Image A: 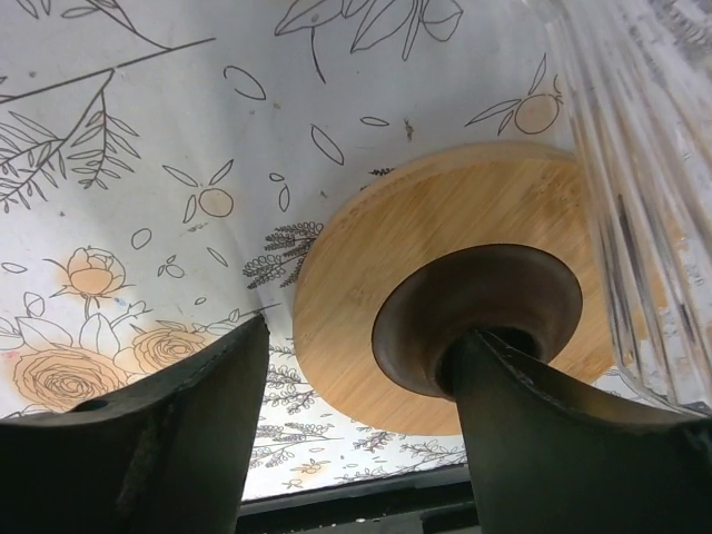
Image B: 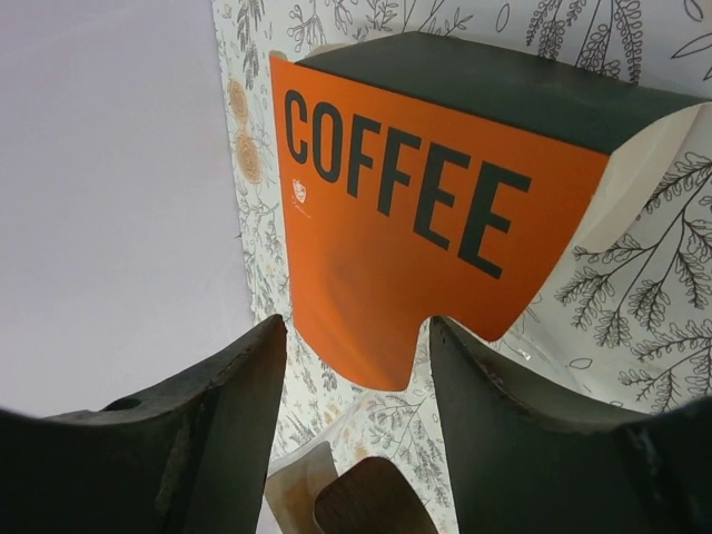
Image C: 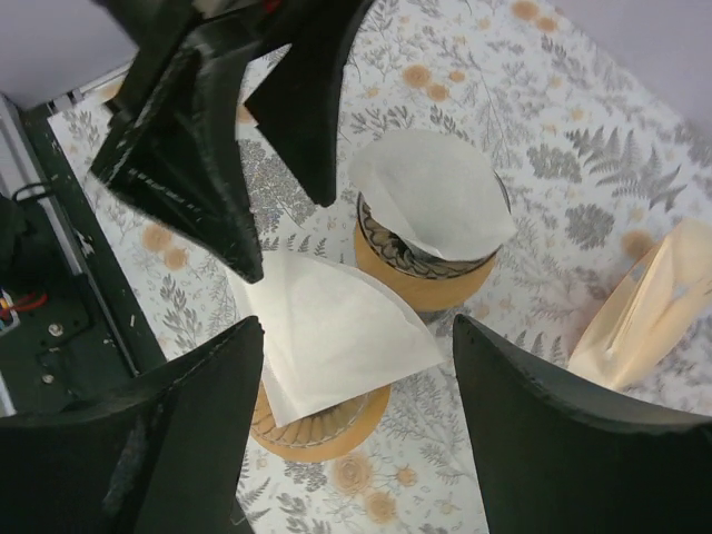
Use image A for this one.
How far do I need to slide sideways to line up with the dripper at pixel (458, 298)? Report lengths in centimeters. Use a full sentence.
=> Taken left-right from the claw, the dripper at pixel (458, 298) is located 3.1 centimetres to the right.
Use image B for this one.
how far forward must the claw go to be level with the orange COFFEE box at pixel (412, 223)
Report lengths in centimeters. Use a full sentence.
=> Measured along the approach axis, the fingertips are short of the orange COFFEE box at pixel (412, 223) by 0.6 centimetres.
